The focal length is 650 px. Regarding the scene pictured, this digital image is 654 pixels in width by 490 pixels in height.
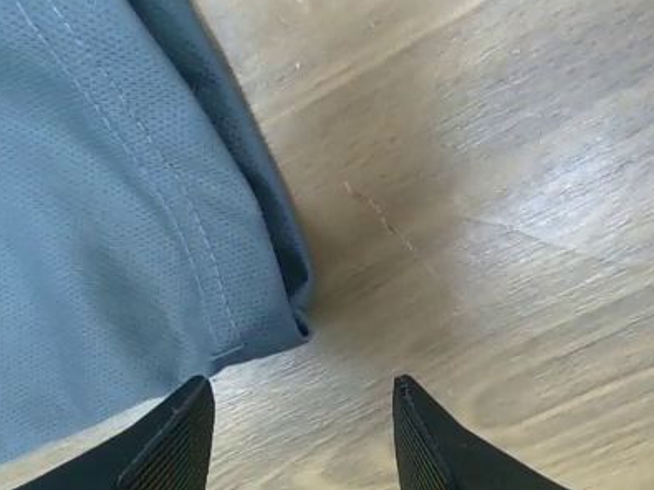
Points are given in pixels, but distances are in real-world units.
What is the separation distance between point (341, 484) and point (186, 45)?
0.386ft

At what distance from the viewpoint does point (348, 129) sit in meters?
0.143

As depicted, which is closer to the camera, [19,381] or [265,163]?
[265,163]

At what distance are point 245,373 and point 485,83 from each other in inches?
3.52

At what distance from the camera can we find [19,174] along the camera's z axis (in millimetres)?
152

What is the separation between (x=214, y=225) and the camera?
152 mm

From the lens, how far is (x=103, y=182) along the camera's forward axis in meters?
0.151

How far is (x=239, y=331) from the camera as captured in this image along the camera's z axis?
0.523 ft

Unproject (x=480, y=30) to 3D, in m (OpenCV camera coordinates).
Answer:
(0.031, -0.043, 0.135)

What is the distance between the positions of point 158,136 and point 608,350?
117 millimetres

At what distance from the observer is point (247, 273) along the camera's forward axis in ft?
0.506

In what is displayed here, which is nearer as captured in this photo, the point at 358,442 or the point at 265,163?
the point at 265,163

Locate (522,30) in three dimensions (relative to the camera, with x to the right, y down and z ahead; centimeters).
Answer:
(3.9, -4.3, 13.5)

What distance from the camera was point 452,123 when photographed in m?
0.141

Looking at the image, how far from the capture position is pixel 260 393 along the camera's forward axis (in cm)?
16.7

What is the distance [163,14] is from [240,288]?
6.2 cm

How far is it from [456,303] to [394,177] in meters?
0.034

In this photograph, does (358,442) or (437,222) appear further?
(358,442)

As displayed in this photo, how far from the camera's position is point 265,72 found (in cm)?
14.1

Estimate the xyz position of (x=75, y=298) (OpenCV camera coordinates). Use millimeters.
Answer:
(-63, 13, 161)
